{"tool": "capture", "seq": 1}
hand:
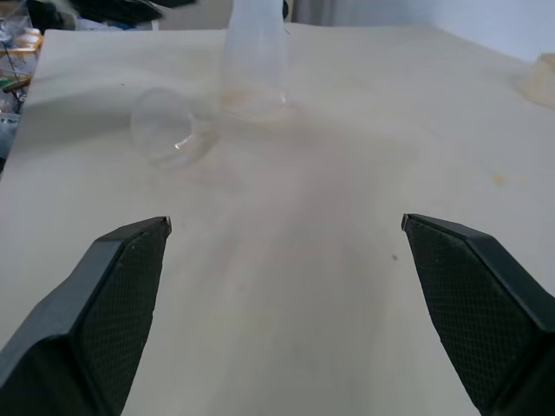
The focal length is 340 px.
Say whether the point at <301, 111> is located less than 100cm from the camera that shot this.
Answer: yep
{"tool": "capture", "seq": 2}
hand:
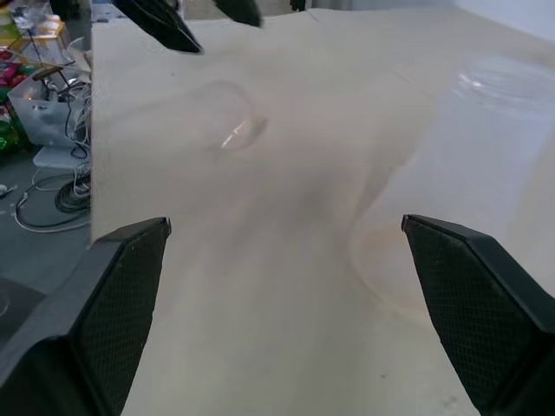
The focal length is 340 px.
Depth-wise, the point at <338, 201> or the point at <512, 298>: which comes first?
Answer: point at <512, 298>
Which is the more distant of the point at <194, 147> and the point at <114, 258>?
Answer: point at <194, 147>
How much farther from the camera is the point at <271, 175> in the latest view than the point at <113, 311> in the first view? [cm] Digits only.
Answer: 24.6
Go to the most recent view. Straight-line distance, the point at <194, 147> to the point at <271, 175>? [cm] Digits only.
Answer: 8.8
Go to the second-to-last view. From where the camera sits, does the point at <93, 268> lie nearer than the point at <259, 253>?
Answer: yep
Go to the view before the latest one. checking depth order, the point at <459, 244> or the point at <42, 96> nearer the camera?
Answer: point at <459, 244>
